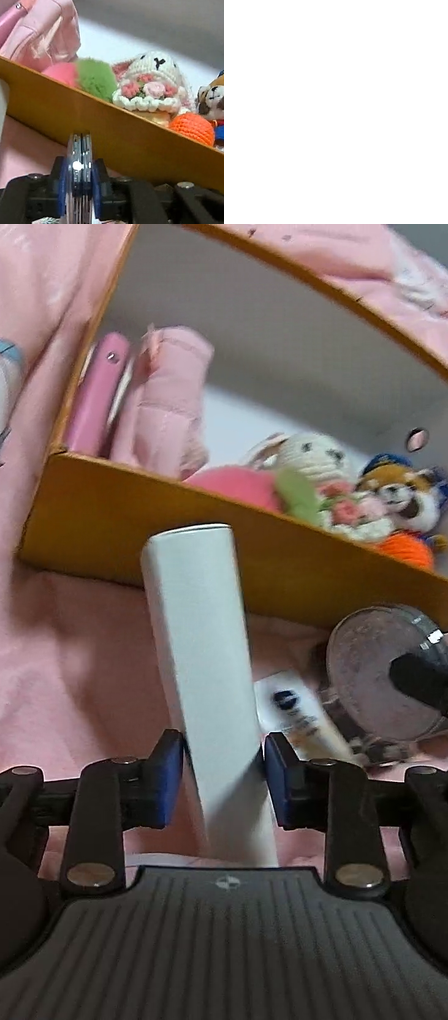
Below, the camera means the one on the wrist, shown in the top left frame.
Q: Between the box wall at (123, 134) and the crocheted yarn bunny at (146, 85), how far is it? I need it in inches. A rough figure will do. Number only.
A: 2
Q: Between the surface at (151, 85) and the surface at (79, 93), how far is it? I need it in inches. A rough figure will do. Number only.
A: 3
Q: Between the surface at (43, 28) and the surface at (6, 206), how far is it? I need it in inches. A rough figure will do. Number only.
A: 9
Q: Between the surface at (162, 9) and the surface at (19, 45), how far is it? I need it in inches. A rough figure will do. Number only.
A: 8
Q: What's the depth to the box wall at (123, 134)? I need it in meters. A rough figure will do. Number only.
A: 0.21
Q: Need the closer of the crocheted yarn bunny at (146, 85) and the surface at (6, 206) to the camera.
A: surface at (6, 206)
